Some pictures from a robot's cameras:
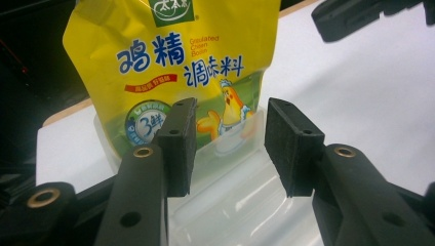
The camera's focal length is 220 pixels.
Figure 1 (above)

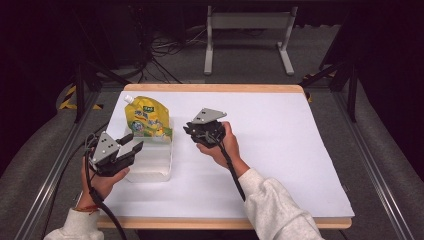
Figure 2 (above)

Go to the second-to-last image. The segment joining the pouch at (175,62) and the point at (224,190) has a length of 13.9 centimetres.
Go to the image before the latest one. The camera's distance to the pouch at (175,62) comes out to 16.2 centimetres.
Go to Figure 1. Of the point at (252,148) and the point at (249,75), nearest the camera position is the point at (249,75).
